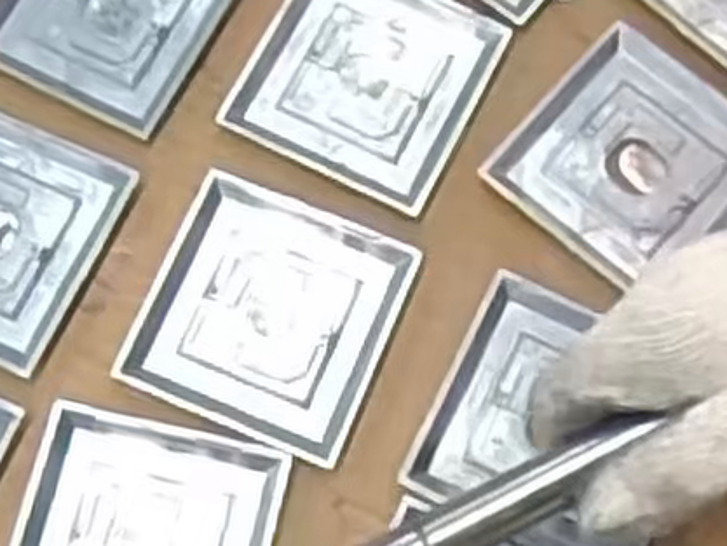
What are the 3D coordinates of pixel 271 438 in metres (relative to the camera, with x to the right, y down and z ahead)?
(-0.034, 0.060, 0.477)

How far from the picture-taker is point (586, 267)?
494 mm

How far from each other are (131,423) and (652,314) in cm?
19.7

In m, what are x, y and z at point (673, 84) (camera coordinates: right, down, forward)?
(0.123, -0.075, 0.510)

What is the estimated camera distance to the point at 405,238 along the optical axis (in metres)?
0.50

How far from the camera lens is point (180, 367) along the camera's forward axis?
48.4 cm

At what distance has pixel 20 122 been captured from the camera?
0.52 metres

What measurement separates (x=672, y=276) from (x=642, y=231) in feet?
0.34

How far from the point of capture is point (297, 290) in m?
0.49

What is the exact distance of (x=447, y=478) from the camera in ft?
1.55

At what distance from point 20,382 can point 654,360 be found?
0.23 m

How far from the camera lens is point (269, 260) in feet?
1.62

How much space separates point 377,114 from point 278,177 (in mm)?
47

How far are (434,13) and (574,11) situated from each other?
57mm

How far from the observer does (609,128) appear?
0.51 metres

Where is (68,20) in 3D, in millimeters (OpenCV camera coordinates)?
(-122, -104, 527)

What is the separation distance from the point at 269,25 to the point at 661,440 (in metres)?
0.24

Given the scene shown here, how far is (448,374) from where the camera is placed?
48.7 centimetres
